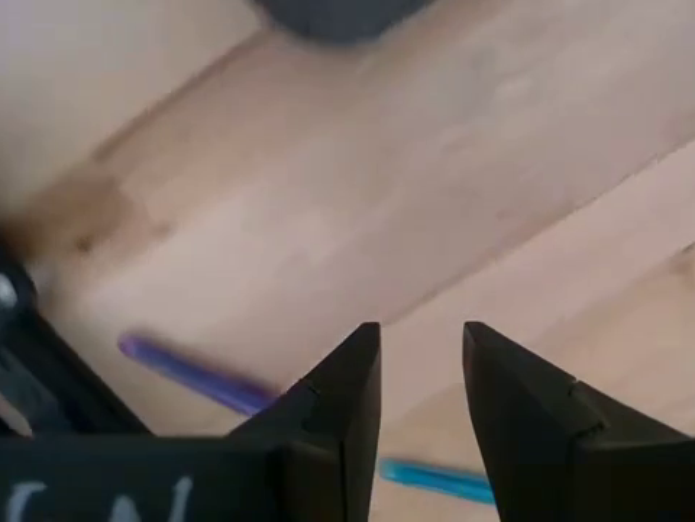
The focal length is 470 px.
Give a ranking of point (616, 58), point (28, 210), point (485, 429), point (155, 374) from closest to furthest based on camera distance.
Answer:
point (485, 429), point (616, 58), point (28, 210), point (155, 374)

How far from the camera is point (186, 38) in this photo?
0.192 m

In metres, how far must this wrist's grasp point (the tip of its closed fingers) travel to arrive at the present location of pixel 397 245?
0.112

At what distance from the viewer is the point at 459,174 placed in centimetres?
20.7

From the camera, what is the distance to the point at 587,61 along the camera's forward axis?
0.192 metres

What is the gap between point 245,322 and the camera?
0.746 ft

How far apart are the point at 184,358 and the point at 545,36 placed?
21.8 cm

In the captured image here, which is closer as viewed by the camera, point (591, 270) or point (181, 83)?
point (181, 83)

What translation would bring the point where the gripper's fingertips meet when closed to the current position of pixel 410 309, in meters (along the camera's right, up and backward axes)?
(0.012, -0.003, -0.118)

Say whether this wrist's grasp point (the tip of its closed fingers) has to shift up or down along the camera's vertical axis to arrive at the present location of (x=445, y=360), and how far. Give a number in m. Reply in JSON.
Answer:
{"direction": "down", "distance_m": 0.030}

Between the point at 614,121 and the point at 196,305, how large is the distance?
0.682ft

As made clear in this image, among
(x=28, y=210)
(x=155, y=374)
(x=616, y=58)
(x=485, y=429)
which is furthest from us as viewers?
(x=155, y=374)

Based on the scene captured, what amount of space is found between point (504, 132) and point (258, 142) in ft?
0.350

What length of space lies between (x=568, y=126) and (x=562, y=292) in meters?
0.079

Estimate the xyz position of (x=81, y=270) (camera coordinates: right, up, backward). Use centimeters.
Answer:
(-11.9, -0.4, -22.0)

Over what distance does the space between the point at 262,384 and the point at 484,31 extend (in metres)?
0.191

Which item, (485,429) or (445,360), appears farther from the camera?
(445,360)

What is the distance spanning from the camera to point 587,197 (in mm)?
209

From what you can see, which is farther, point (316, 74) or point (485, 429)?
point (316, 74)

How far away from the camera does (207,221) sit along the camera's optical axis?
0.700 feet

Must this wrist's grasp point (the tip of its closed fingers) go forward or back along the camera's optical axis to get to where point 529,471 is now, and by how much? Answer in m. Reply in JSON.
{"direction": "back", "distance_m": 0.039}

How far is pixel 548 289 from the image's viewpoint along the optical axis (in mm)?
223

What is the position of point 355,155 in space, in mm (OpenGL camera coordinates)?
(4, 45, -204)

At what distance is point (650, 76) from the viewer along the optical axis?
0.193 m

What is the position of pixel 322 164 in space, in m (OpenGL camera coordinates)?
(-0.011, 0.042, -0.206)

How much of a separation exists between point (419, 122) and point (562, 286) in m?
0.106

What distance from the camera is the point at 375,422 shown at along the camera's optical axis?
88mm
